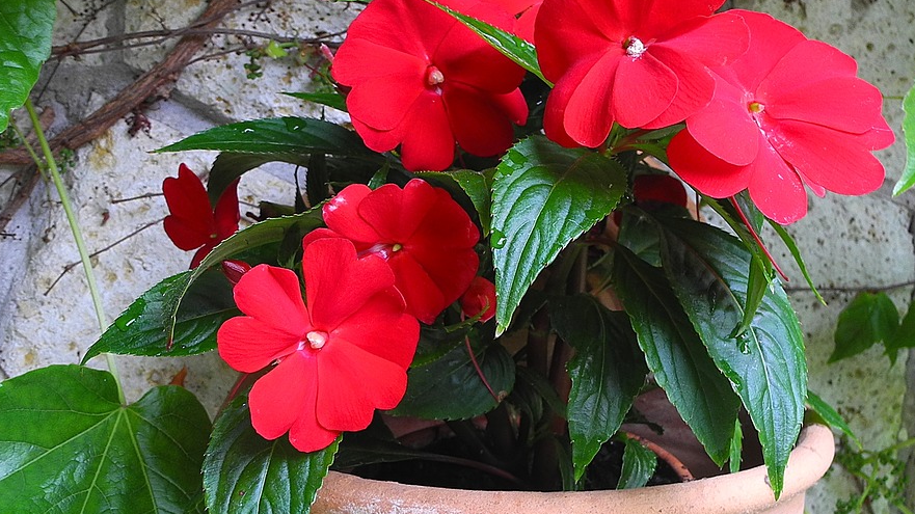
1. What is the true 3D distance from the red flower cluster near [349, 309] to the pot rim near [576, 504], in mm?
126
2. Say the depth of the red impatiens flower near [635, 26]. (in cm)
56.4
